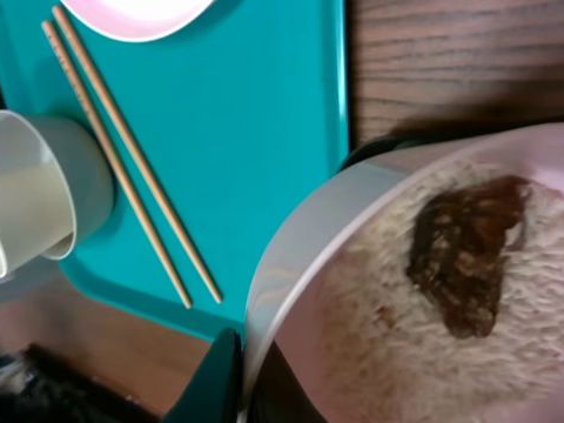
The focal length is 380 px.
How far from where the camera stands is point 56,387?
17.80 inches

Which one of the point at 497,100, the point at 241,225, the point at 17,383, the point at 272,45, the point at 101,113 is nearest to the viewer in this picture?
the point at 497,100

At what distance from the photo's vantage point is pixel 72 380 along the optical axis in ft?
1.526

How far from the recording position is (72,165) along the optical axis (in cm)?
25.2

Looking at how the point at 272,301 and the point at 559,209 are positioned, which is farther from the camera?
the point at 559,209

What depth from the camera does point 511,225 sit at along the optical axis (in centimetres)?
13.9

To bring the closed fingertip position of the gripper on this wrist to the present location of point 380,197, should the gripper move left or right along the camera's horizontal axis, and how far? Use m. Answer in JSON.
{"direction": "right", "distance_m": 0.028}

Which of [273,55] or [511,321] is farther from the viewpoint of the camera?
[273,55]

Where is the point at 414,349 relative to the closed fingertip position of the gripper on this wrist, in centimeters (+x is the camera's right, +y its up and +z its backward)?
(5.8, -1.7, -5.2)

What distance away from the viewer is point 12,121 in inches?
10.79

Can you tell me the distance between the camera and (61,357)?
49.2 centimetres

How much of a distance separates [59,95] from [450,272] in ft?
0.993

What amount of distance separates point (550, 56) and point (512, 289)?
8.6 centimetres

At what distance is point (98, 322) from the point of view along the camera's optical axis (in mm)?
399

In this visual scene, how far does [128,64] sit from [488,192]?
0.221 metres

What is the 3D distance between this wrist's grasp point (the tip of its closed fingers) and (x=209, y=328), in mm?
207

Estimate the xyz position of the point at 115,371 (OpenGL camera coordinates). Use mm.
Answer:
(-193, -186, -424)

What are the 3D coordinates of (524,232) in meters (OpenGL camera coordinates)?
(0.082, -0.007, -0.138)

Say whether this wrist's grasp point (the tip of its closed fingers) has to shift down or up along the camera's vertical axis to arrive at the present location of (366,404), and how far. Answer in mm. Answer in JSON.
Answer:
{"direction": "down", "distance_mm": 33}

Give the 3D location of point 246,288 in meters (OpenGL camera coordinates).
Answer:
(-0.025, -0.053, -0.264)

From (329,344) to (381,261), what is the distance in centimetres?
3.4

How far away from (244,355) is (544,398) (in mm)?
125

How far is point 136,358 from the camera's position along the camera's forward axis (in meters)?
0.387

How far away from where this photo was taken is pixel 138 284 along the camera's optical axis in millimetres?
328

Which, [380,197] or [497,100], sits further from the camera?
[497,100]

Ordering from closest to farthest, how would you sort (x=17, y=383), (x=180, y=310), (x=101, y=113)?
(x=101, y=113) → (x=180, y=310) → (x=17, y=383)

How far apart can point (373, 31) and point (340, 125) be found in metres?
0.042
